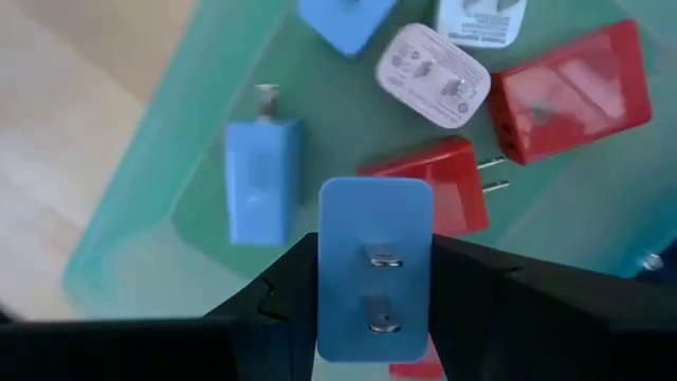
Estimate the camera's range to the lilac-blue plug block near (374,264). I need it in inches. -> approximately 3 in
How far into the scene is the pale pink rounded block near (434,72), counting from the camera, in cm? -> approximately 13 cm
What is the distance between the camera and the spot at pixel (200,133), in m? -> approximately 0.19 m
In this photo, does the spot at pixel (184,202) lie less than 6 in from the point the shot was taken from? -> no
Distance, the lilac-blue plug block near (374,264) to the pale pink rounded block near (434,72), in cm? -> approximately 9 cm
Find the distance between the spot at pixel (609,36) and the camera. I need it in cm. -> approximately 14 cm
